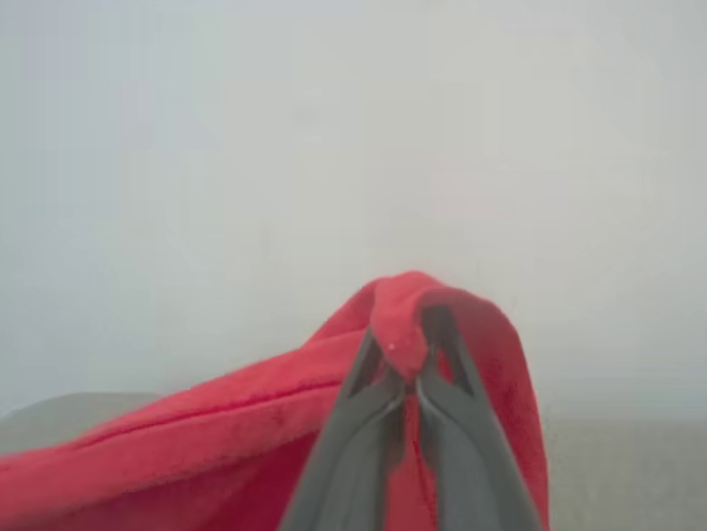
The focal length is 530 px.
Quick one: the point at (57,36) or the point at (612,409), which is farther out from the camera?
point at (57,36)
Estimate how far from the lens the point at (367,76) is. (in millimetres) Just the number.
516
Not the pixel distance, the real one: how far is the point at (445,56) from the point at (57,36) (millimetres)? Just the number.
477
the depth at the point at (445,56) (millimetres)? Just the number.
475
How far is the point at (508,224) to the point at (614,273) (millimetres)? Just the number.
108
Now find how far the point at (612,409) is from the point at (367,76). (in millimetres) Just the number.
408
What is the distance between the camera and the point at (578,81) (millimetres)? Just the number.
428
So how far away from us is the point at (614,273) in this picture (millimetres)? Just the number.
458
